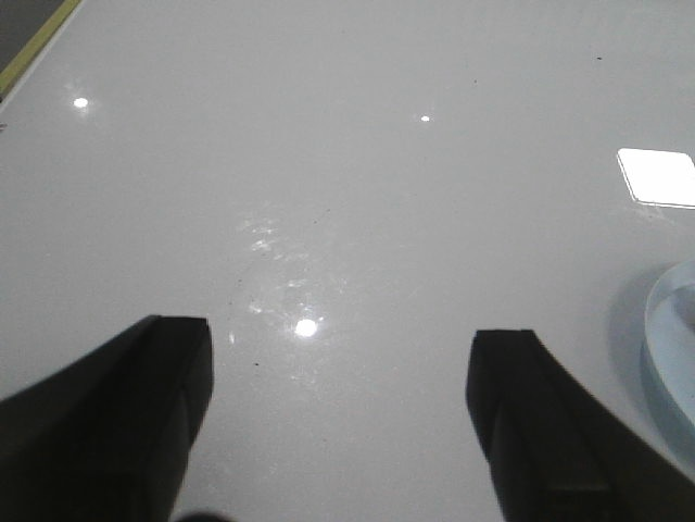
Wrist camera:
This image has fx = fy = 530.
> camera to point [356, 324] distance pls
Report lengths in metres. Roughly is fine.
about 0.38 m
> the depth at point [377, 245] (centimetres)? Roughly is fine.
about 43 cm
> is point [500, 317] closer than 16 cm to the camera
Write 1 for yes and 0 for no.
0
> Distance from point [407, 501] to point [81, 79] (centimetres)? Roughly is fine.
about 51 cm
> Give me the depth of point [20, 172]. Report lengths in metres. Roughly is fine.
about 0.47 m
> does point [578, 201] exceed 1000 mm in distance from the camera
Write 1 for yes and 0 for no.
0
